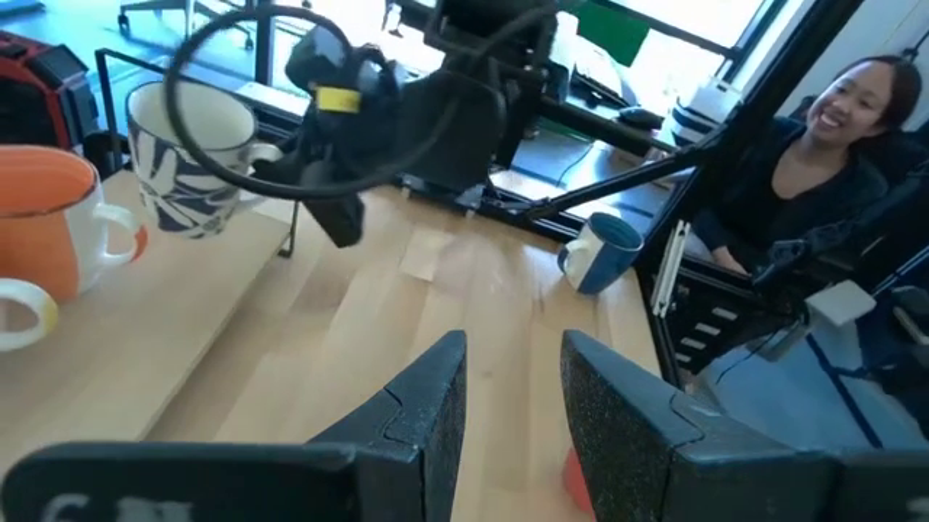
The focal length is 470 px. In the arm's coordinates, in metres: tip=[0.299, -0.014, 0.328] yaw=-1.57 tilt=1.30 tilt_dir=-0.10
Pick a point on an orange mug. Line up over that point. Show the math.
Orange mug: at (55, 215)
Where the gripper would land: below the picture
Offset right in the picture ≈ -0.259 m
Offset up in the picture ≈ 0.209 m
Picture right, in the arm's axes = (cos(yaw), sin(yaw)) = (cos(-1.57), sin(-1.57)) = (0.001, -1.000)
Picture up, in the arm's axes = (-sin(yaw), cos(yaw)) = (1.000, 0.001)
Move = offset right × picture right + offset up × picture up = -0.259 × (0.001, -1.000) + 0.209 × (1.000, 0.001) = (0.209, 0.259) m
Target = tip + move = (0.299, -0.014) + (0.209, 0.259) = (0.508, 0.245) m
Length of the move = √(0.209² + 0.259²) = 0.333 m
Already lined up (within 0.02 m)? 0.333 ≥ 0.02, so no
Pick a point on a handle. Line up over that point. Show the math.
Handle: at (18, 290)
Where the gripper would land: below the picture
Offset right in the picture ≈ -0.248 m
Offset up in the picture ≈ 0.153 m
Picture right, in the arm's axes = (cos(yaw), sin(yaw)) = (cos(-1.57), sin(-1.57)) = (0.001, -1.000)
Picture up, in the arm's axes = (-sin(yaw), cos(yaw)) = (1.000, 0.001)
Move = offset right × picture right + offset up × picture up = -0.248 × (0.001, -1.000) + 0.153 × (1.000, 0.001) = (0.153, 0.248) m
Target = tip + move = (0.299, -0.014) + (0.153, 0.248) = (0.452, 0.234) m
Length of the move = √(0.153² + 0.248²) = 0.291 m
Already lined up (within 0.02 m)? 0.291 ≥ 0.02, so no
